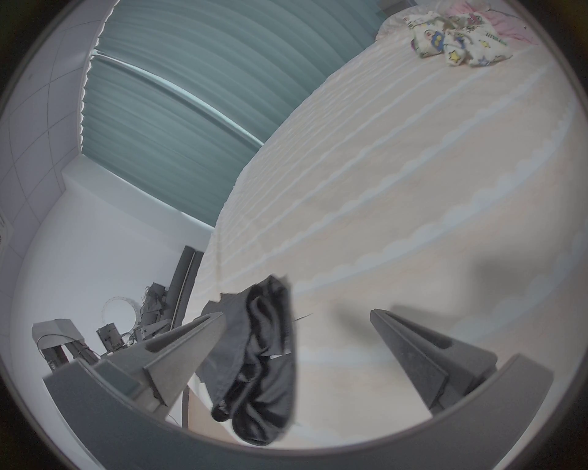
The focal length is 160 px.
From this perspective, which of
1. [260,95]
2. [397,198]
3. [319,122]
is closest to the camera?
[397,198]

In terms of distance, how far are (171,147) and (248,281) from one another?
196.2 cm

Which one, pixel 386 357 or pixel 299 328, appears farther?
pixel 299 328

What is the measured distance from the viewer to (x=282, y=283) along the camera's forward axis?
21.3cm

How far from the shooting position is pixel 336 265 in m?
0.161

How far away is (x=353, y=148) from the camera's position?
0.225 meters

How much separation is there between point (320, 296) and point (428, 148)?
198 mm

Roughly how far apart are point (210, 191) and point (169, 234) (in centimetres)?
82.2

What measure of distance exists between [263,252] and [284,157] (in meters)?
0.348

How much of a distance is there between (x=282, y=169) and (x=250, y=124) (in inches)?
48.56

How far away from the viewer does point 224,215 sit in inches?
34.41

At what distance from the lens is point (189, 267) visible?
189.1cm

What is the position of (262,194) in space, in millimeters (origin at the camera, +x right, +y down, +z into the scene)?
(-94, -126, 474)

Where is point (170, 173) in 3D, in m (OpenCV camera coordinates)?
(-1.527, -0.776, 1.590)

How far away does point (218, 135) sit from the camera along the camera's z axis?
1334mm

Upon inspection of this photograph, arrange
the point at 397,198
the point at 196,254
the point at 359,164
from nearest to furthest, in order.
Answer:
the point at 397,198 < the point at 359,164 < the point at 196,254

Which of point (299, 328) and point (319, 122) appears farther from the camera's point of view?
point (319, 122)

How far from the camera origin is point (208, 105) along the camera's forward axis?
1068 mm

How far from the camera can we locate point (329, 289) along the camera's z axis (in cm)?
15.4

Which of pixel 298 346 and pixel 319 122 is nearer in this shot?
pixel 298 346

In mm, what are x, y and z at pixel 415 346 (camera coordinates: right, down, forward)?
(50, 46, 46)

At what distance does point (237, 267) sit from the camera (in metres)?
0.367

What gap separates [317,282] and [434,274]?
0.371ft
